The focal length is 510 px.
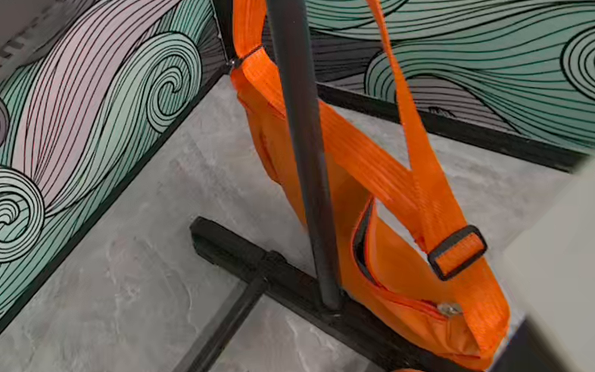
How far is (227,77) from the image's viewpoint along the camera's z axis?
34.25 inches

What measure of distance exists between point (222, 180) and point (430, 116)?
310 mm

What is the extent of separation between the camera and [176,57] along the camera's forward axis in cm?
81.5

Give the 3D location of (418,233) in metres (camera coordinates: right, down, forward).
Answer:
(0.068, 0.027, 0.354)

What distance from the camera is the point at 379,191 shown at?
0.379 meters

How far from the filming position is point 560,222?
0.080 metres

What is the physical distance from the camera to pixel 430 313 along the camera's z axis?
0.416 meters

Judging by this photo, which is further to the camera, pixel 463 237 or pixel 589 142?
pixel 589 142

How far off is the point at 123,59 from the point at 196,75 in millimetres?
177

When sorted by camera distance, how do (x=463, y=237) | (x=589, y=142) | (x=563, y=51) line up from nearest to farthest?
(x=463, y=237), (x=563, y=51), (x=589, y=142)

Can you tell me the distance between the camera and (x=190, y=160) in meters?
0.772

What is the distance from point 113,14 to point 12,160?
24.2cm

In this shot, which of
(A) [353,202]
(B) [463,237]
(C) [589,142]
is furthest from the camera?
(C) [589,142]

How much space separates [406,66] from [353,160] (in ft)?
1.450

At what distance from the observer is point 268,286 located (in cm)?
61.2

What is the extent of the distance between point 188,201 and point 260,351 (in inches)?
9.16

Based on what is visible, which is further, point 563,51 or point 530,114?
point 530,114

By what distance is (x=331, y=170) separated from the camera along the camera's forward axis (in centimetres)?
44.5

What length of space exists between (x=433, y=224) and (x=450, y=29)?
45.4cm

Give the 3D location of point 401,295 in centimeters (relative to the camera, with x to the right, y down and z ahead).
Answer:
(7.1, 7.8, 43.9)

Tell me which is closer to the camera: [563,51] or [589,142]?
[563,51]

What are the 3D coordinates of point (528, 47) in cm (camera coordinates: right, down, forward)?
(24.9, -15.2, 69.6)

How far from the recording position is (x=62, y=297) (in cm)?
64.7
